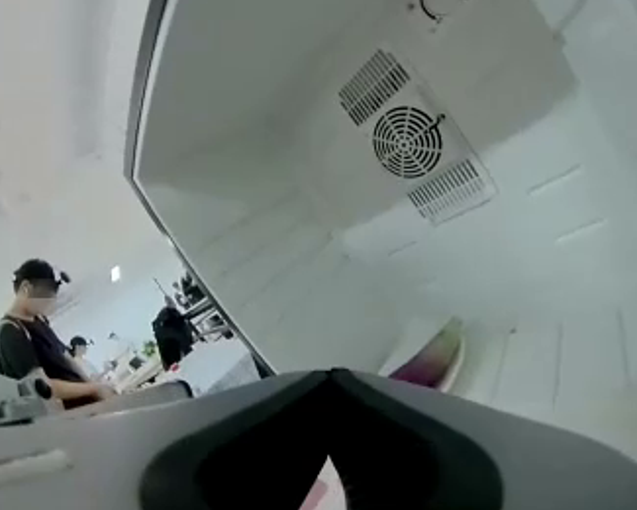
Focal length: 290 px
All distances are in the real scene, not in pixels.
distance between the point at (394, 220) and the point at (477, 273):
13 centimetres
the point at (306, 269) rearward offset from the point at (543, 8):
25 centimetres
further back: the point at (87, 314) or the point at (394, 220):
The point at (87, 314)
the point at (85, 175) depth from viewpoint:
331 centimetres
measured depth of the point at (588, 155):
20 centimetres
